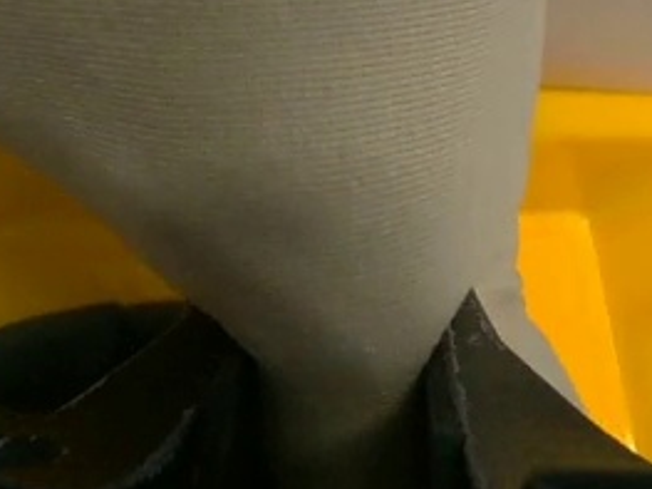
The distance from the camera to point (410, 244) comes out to 0.096 m.
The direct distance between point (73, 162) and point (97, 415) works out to 0.026 m.
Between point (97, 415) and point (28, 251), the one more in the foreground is point (97, 415).
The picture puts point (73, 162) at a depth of 0.093 m.
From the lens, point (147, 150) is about 0.089 m away.
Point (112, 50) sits 0.085 m from the camera.
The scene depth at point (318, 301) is 0.097 m.
